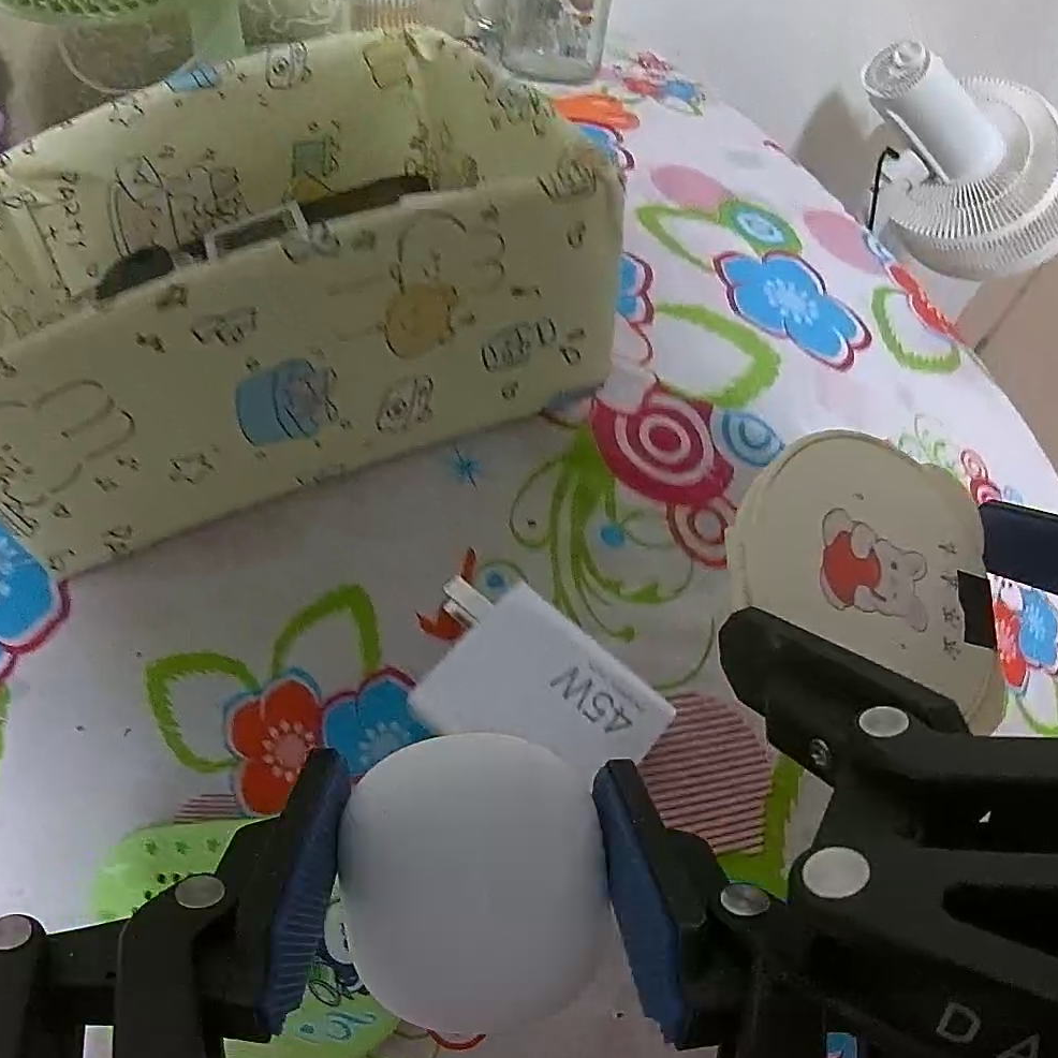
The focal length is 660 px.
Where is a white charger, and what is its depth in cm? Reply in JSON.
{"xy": [546, 688], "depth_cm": 16.5}
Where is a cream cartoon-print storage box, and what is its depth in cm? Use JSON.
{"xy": [288, 322], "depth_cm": 14.5}
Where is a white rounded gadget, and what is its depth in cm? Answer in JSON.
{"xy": [473, 880], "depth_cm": 9.8}
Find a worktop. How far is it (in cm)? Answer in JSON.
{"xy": [267, 557], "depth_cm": 20.6}
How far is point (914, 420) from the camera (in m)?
0.244
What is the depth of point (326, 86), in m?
0.203
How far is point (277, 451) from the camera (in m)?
0.187
